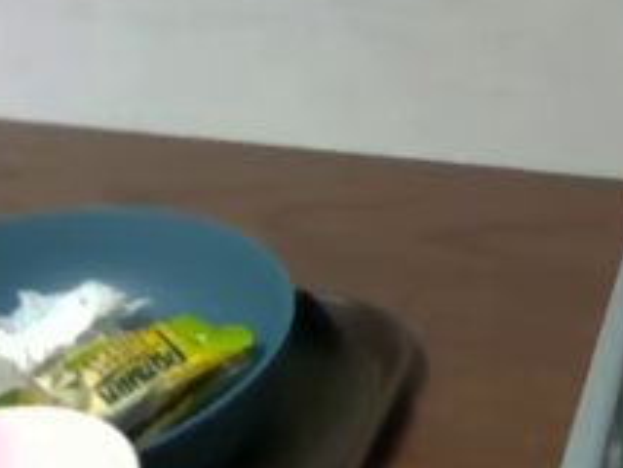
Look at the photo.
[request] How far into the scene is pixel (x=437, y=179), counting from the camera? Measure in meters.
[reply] 0.602 m, roughly.
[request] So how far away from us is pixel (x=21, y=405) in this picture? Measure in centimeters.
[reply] Close to 36.1 cm.
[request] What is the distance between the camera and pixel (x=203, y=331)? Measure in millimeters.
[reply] Maybe 407 mm.
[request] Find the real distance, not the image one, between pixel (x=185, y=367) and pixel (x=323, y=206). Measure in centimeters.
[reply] Roughly 21.4 cm.
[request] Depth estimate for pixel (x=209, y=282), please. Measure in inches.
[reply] 17.1 in.
